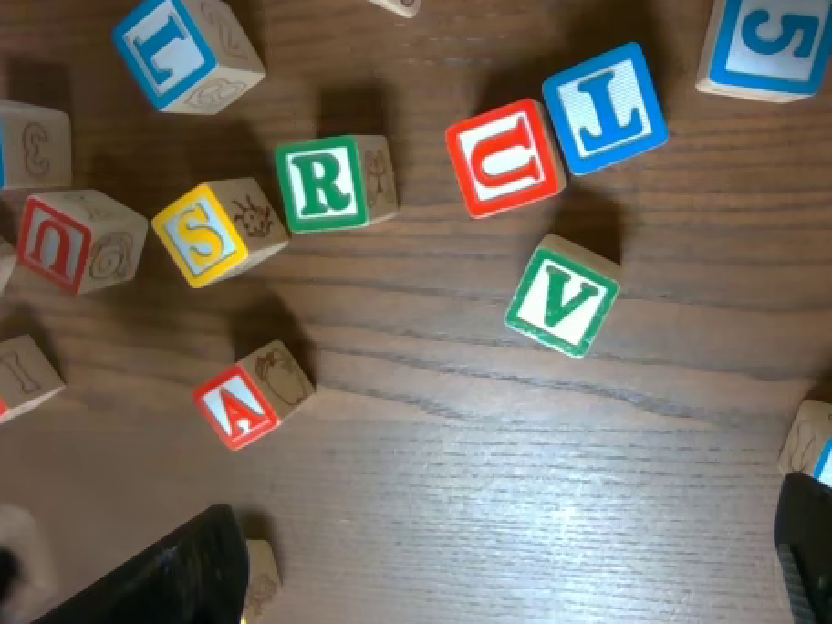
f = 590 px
Is the pixel column number of the blue block at (170,59) higher than that of the image's centre column?
(A) no (B) yes
Answer: (A)
If the goal is to get the blue-faced cube at (770,41) farther from the photo's vertical midline, should I tap its left or right side?
(A) left (B) right
Answer: (A)
Were the wrist camera rolled upside down about its lens axis, would the blue block at (170,59) show up to the left or right of the blue-faced cube at (770,41)?
(A) right (B) left
Answer: (A)
